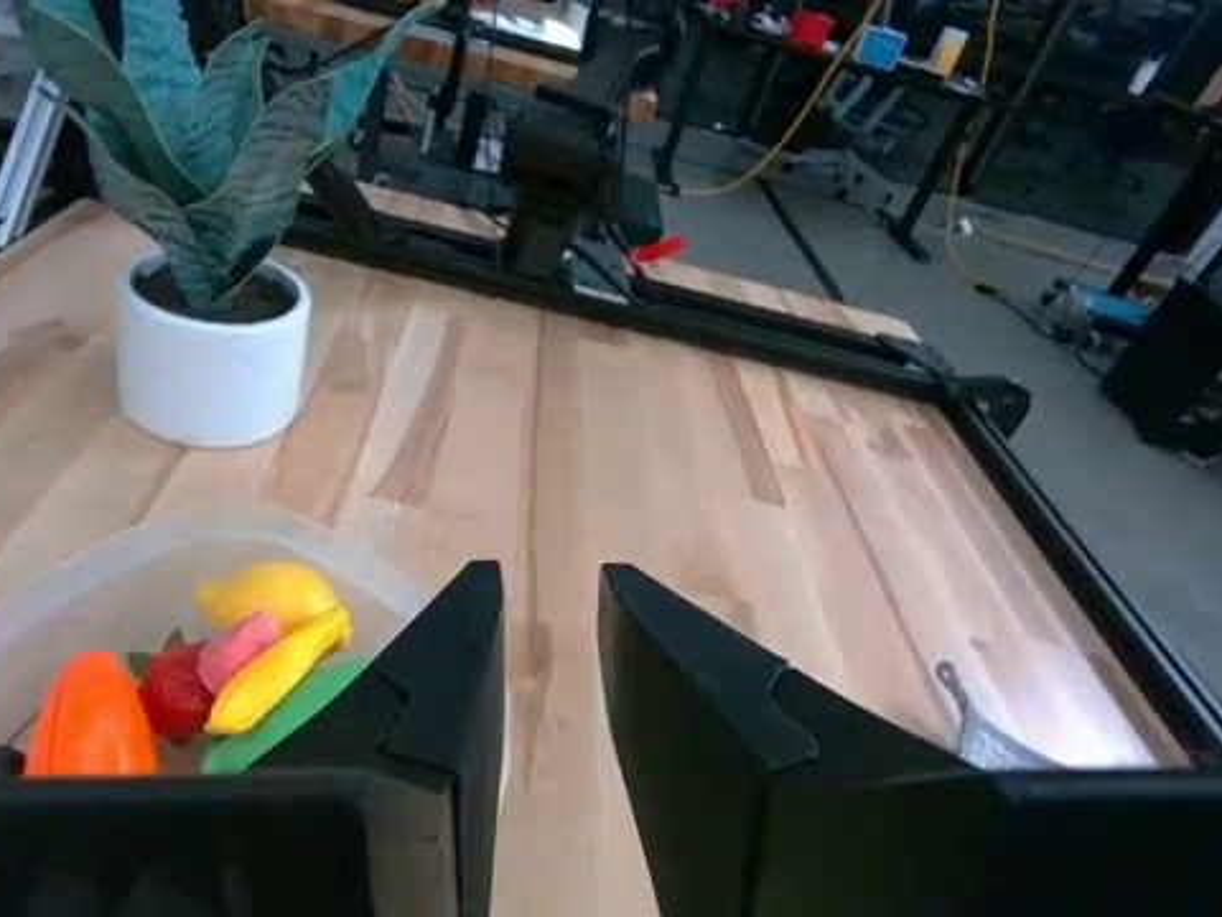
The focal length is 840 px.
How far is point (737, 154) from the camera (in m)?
4.413
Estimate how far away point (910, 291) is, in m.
3.623
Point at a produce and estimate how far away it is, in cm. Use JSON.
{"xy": [232, 668], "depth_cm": 27.9}
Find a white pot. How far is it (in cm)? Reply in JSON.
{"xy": [212, 345], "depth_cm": 40.5}
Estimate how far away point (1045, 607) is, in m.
0.495
